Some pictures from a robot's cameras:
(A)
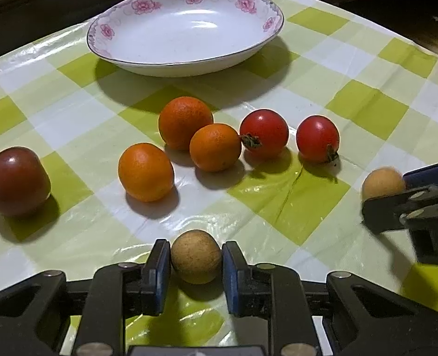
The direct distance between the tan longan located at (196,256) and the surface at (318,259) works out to 6.4 cm.
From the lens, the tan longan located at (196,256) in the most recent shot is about 14.5 cm away.
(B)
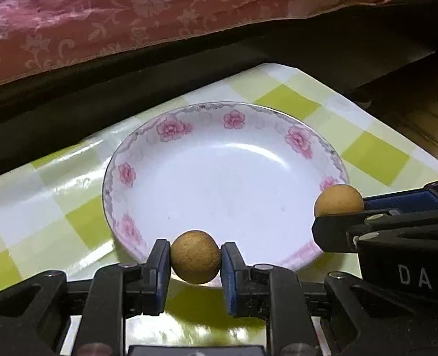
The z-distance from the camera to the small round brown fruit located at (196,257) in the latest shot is 13.6 cm.
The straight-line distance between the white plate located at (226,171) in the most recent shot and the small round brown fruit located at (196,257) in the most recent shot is 15.7 cm.
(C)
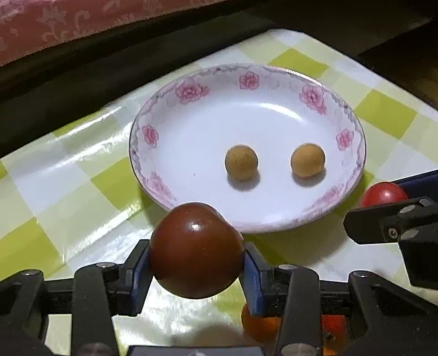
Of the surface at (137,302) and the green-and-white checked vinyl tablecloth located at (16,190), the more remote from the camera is the green-and-white checked vinyl tablecloth located at (16,190).
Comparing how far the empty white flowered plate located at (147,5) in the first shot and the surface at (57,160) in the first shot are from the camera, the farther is the empty white flowered plate located at (147,5) in the first shot.
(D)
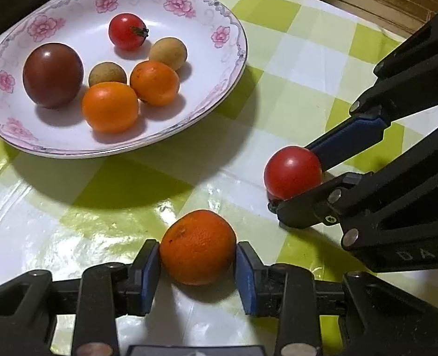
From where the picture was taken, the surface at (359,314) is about 7.4 cm away.
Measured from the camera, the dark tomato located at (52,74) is 18.3 cm away.
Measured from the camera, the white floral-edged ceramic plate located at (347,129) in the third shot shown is 26.3 cm away.
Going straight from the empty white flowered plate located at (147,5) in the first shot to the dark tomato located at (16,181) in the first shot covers 26.1 cm.
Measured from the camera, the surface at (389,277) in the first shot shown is 15.7 cm away.
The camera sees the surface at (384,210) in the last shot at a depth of 10.2 cm.
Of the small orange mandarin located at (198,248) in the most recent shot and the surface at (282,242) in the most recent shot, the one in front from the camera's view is the small orange mandarin located at (198,248) in the most recent shot.
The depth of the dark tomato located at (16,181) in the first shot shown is 16.4 cm.
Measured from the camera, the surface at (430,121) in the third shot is 30.2 cm away.
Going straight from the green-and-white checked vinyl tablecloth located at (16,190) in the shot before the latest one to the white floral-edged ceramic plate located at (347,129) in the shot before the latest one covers 27.8 cm.
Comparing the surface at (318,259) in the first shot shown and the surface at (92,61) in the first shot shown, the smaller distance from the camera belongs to the surface at (318,259) in the first shot shown.
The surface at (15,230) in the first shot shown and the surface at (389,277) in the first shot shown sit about 20.8 cm from each other.
